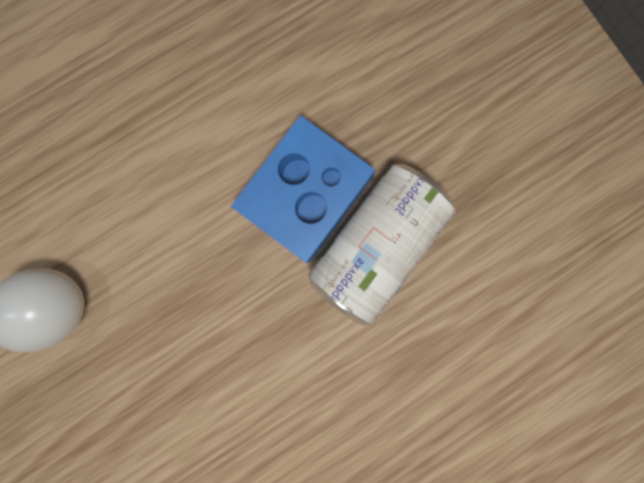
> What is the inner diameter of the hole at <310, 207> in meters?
0.03
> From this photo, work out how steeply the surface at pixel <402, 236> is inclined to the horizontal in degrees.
14
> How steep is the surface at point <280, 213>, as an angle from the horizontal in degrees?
0
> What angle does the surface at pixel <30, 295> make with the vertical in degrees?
52
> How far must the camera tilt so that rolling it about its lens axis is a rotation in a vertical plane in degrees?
85
